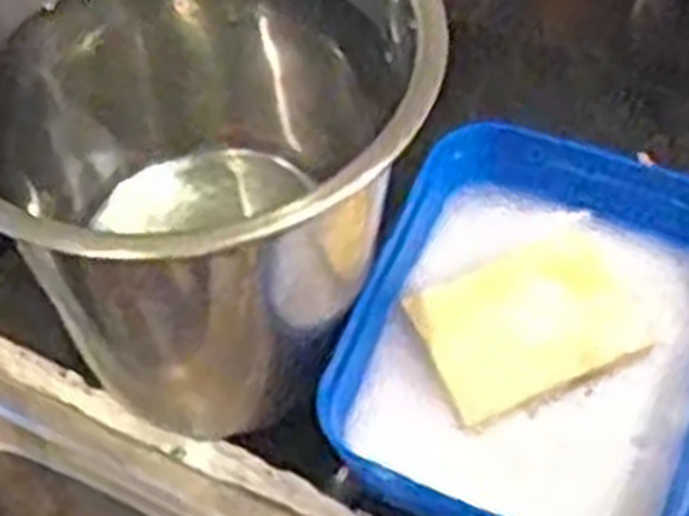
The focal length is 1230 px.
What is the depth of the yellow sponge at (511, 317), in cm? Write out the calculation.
Edges: (433, 368), (628, 280)
Real size: about 10.1 cm
Apparent size = sqrt((628 - 433)^2 + (368 - 280)^2) = 214 px
Distance = focal length * real size / apparent size = 1230 * 10.1 / 214 = 58.1 cm
